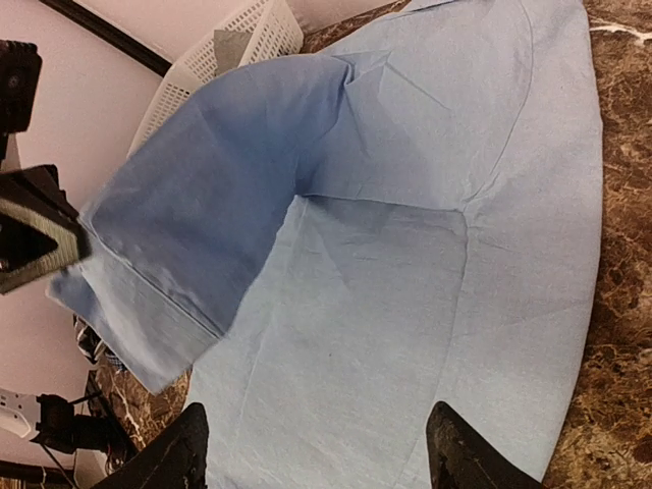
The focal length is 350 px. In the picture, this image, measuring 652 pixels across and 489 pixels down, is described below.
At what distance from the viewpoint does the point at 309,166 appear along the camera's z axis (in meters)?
0.34

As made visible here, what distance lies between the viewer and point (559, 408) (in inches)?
6.02

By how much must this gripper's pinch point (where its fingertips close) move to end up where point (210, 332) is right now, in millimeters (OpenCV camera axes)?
(-56, -6, 80)

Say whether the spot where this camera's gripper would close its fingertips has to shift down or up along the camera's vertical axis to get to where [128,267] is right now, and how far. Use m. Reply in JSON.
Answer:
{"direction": "up", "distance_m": 0.041}

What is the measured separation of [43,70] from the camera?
0.52 metres

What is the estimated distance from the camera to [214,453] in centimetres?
31.4

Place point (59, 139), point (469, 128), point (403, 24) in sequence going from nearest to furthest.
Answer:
point (469, 128) → point (403, 24) → point (59, 139)

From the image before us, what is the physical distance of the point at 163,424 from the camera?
39.5cm

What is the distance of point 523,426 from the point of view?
0.535 ft

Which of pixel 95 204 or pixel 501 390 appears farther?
pixel 501 390

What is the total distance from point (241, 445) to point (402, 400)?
17.5 cm

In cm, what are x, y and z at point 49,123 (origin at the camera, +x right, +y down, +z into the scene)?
(-56.4, -25.6, 55.5)

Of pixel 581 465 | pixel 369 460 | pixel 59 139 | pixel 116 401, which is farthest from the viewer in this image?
pixel 59 139

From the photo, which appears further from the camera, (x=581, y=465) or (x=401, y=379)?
(x=401, y=379)

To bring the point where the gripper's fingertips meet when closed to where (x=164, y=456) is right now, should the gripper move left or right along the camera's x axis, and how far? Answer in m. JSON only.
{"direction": "left", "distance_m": 0.035}

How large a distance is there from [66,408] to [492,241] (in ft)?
2.06

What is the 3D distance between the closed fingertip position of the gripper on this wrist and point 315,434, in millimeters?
186

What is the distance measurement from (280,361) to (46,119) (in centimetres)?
69.4

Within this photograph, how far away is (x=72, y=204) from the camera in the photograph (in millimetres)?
617

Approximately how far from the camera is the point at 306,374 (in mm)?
278

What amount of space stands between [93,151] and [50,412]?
53.4 cm

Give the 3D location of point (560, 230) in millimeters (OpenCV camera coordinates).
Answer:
(157, -9, 187)

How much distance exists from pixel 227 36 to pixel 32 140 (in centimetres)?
45.6

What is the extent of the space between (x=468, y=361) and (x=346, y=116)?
263 millimetres

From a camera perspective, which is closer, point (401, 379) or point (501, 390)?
point (501, 390)

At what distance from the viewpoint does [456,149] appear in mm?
259

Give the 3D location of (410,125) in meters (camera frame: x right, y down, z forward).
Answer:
(0.084, -0.108, 0.297)
